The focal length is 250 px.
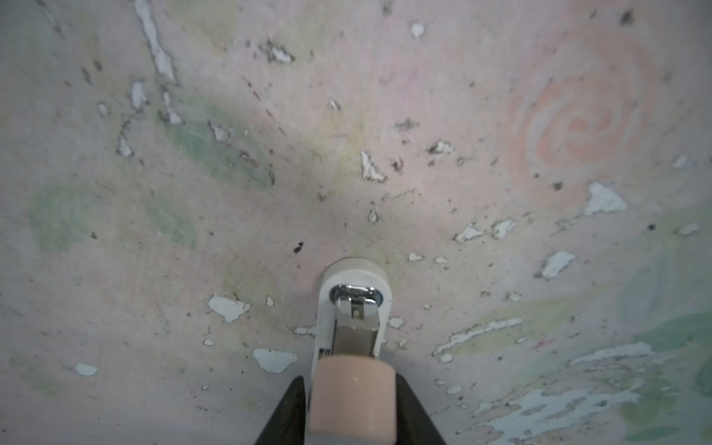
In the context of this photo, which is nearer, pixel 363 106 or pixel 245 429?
pixel 363 106

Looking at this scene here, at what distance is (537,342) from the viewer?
11.3 centimetres

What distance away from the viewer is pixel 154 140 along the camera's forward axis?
0.08 m

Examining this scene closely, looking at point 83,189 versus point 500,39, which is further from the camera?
point 83,189

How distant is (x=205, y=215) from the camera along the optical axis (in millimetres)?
87

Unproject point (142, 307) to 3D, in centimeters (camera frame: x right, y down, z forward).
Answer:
(-8.8, 2.6, 10.8)

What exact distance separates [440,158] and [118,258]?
12.2 centimetres

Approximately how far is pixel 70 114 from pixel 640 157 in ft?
0.55

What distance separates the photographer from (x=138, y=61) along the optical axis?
2.62 inches

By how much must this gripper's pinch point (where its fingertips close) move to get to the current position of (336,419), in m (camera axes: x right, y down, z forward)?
(-0.002, -0.010, -0.032)

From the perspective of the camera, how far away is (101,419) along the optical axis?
0.15 m

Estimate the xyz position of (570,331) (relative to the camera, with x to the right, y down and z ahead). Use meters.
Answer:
(0.098, 0.037, 0.109)

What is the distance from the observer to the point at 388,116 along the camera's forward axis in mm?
71

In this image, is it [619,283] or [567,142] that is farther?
[619,283]

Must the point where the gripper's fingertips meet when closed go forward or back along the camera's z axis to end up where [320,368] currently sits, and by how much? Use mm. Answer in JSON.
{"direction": "back", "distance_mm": 24}

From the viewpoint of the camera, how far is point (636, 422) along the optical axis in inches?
5.57

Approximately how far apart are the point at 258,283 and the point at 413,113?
7.9 centimetres

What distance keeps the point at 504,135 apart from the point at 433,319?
0.230 ft

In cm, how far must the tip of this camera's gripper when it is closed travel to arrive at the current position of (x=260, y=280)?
5.0

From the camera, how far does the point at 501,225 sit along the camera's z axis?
0.283ft

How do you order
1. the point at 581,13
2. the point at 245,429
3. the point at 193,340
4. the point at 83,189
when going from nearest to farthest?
1. the point at 581,13
2. the point at 83,189
3. the point at 193,340
4. the point at 245,429

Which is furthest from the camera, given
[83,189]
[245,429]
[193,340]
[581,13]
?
[245,429]

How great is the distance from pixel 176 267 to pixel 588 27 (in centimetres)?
14.3

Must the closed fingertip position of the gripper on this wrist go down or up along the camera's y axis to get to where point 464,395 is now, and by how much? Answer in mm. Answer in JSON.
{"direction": "down", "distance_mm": 25}

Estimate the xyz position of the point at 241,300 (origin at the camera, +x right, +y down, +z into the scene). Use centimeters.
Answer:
(-4.4, 2.3, 10.5)

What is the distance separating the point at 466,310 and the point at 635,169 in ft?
0.22

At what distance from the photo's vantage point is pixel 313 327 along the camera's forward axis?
11.1 cm
